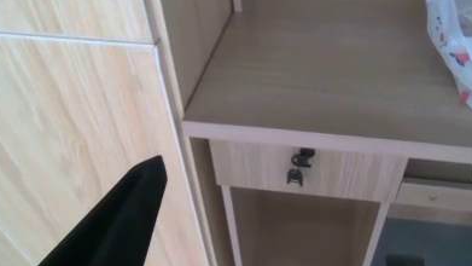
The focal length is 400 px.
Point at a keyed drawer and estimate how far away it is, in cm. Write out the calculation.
Position in the image: (351, 175)
Endpoints: (214, 162), (399, 180)
Span in pixels = sqrt((399 - 214)^2 + (180 - 162)^2) = 186 px
Physical span: about 27.3 cm
Distance from the camera = focal length * physical span / span in pixels = 400 * 27.3 / 186 = 58.7 cm
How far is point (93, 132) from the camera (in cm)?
56.1
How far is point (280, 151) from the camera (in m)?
0.559
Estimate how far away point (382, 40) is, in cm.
66.7
